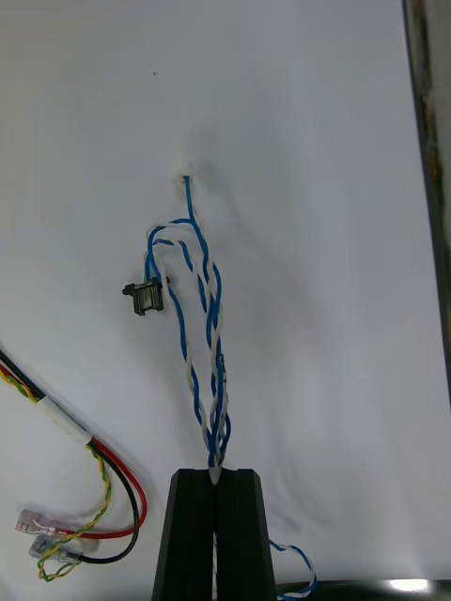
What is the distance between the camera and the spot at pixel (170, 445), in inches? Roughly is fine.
Somewhere near 6 in.
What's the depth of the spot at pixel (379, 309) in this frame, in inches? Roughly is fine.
About 5 in.
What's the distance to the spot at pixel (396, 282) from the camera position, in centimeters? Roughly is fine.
11 cm.
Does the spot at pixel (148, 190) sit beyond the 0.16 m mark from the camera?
No.
